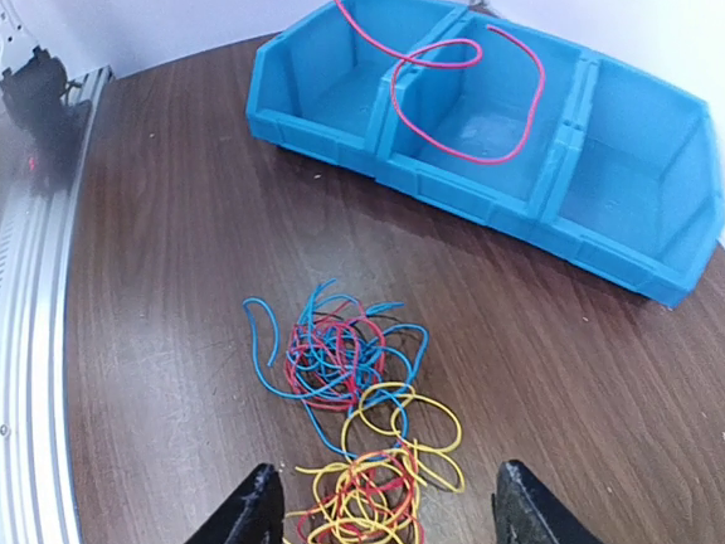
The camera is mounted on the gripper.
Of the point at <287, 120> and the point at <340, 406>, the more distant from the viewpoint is the point at <287, 120>.
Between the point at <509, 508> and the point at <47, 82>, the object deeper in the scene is the point at <47, 82>.
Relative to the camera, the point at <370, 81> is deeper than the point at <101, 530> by 27.1 cm.
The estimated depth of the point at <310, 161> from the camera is 44.9 cm.
